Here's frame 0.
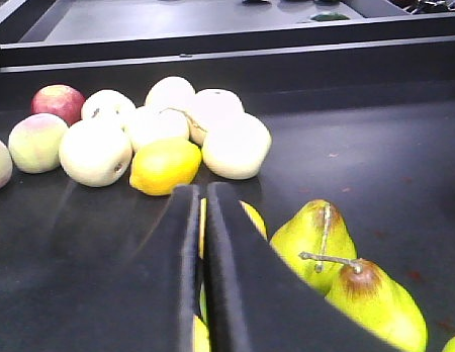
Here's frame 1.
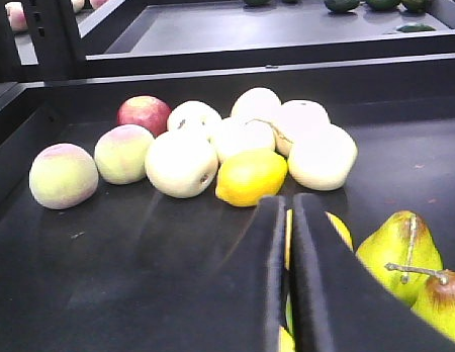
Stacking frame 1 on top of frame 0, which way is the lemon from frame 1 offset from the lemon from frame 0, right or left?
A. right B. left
A.
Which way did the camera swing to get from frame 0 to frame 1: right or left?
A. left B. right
A.
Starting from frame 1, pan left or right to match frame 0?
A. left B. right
B.
